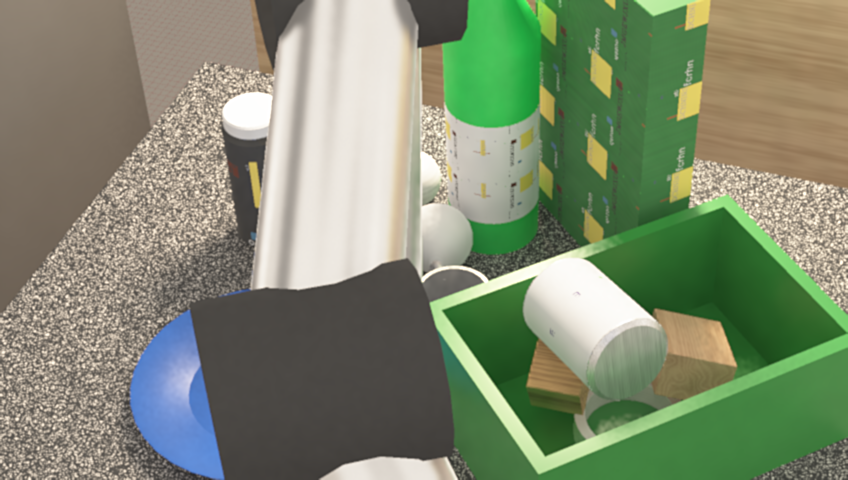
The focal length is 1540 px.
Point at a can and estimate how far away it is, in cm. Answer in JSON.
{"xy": [595, 329], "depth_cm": 118.6}
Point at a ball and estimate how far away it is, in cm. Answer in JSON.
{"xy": [444, 236], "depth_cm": 143.0}
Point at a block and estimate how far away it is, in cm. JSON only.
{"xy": [692, 356], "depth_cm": 127.9}
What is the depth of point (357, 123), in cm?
65.4
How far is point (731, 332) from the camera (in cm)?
139.8
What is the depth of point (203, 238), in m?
1.526
